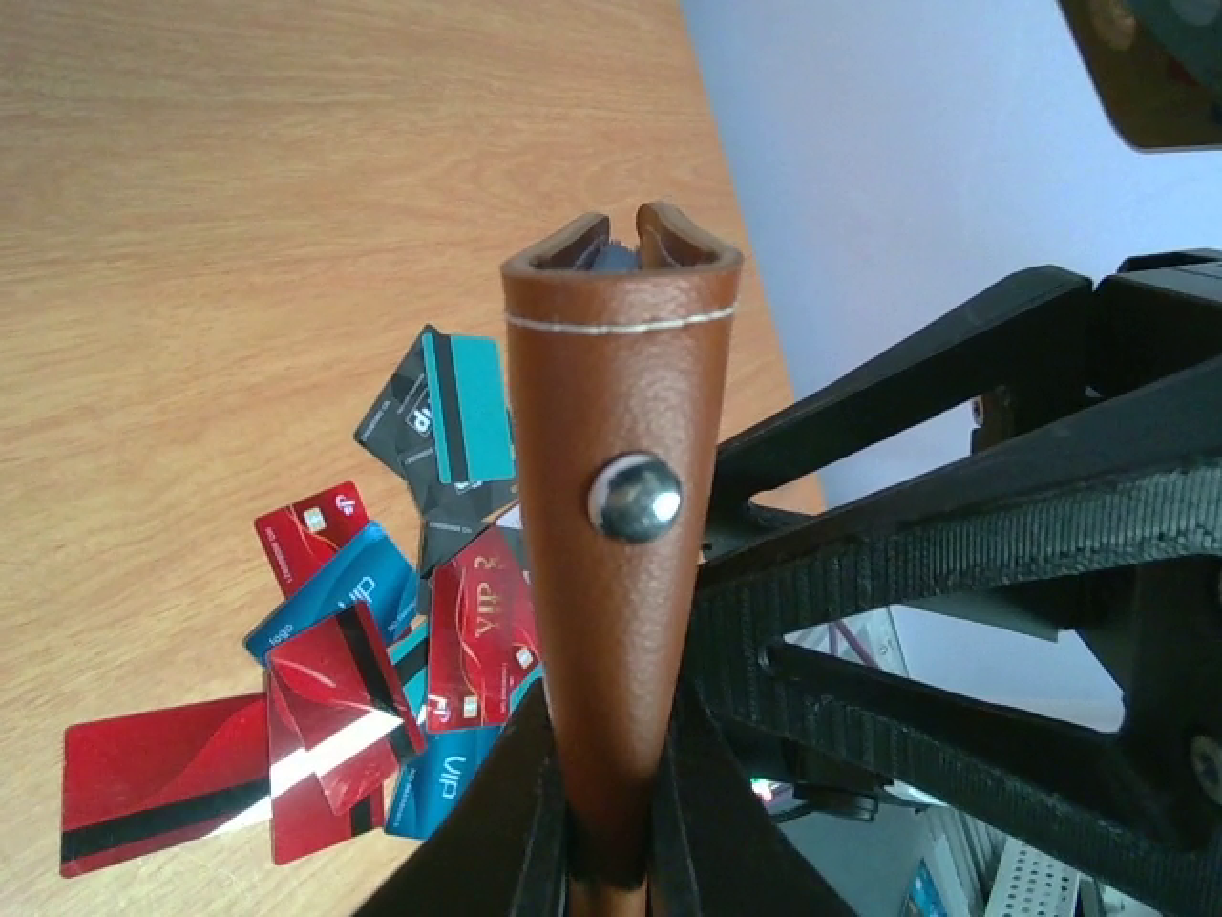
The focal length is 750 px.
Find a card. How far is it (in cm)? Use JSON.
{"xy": [159, 778], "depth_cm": 29.5}
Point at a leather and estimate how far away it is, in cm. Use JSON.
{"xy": [617, 354], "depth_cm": 5.1}
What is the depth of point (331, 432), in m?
0.370
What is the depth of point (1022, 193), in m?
0.593
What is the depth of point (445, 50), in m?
0.459
